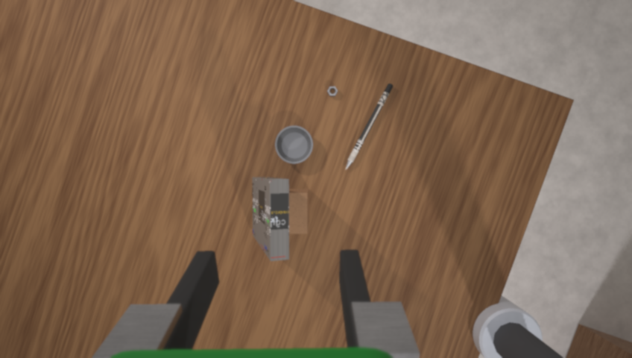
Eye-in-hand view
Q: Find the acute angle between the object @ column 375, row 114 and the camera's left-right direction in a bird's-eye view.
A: 62°
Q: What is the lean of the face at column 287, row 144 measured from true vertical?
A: 90°
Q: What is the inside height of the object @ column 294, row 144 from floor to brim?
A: 0.012 m
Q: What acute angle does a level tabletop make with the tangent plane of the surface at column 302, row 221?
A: 0°
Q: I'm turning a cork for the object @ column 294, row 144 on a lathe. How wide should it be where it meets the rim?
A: 0.048 m
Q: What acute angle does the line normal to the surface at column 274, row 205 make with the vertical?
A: 19°
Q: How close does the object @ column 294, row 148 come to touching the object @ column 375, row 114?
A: 0.054 m
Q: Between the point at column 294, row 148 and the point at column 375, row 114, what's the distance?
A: 0.125 m
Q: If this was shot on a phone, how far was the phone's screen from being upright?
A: 89°
